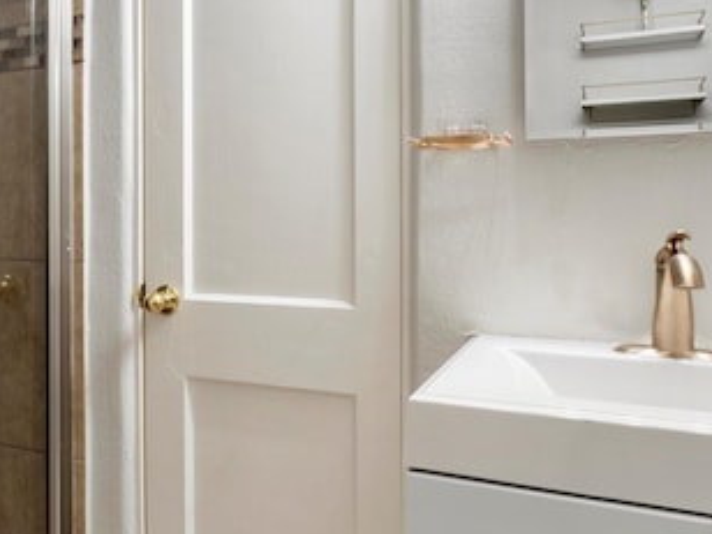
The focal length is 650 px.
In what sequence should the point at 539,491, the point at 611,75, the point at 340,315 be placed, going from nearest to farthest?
the point at 539,491, the point at 611,75, the point at 340,315

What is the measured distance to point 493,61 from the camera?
1.17 metres

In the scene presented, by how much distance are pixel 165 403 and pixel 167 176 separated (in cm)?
51

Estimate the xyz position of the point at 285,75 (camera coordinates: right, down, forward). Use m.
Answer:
(-0.15, -0.41, 1.33)

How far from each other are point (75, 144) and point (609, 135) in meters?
1.15

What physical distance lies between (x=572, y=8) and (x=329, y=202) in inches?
22.5

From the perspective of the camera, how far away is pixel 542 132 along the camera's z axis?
3.72ft

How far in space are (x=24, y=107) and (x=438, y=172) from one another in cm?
93

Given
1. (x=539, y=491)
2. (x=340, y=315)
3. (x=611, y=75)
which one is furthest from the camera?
(x=340, y=315)

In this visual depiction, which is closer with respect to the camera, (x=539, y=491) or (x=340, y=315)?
(x=539, y=491)

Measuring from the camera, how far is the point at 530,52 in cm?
113

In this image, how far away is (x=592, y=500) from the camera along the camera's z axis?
73 centimetres

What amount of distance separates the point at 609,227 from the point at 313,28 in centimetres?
69

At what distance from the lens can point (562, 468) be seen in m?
0.73

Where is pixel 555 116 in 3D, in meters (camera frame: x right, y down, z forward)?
(0.34, -0.26, 1.13)

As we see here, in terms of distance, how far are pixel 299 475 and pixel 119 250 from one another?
0.64 metres

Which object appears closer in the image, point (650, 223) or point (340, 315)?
point (650, 223)

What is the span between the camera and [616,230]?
3.67 feet

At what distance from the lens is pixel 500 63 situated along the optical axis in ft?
3.83

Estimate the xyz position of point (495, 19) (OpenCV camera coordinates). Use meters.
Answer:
(0.25, -0.45, 1.16)

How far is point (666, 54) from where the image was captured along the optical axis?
3.50 feet

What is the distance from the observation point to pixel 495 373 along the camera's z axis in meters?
0.92

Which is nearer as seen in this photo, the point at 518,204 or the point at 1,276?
the point at 518,204
